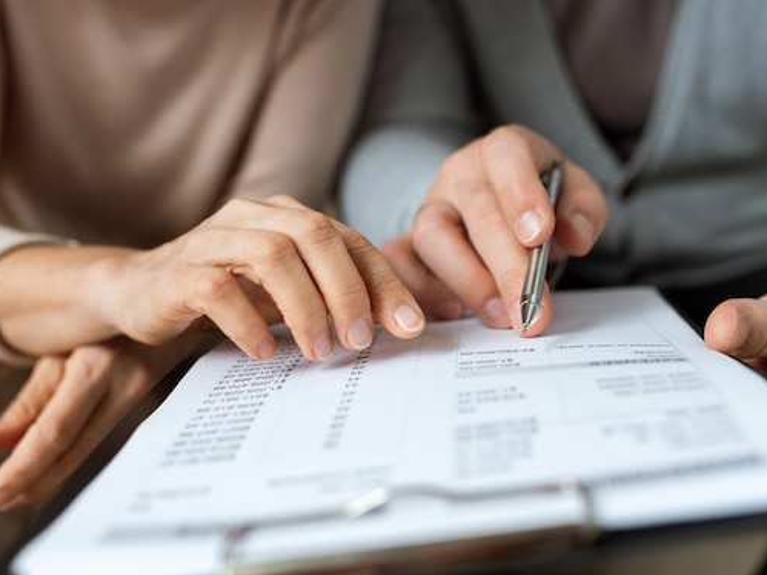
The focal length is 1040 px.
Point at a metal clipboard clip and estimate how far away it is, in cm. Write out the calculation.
Pixel: (395, 558)
Edge pixels: (217, 571), (592, 515)
Size in pixels = sqrt((592 - 217)**2 + (571 - 515)**2) = 379 px
Physical size ~ 9.6 cm
Distance = focal length * physical size / size in pixels = 1040 * 9.6 / 379 = 26.3 cm
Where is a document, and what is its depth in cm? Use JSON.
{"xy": [437, 448], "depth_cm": 29.8}
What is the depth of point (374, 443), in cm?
30.5
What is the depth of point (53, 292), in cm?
42.0
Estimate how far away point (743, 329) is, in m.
0.34
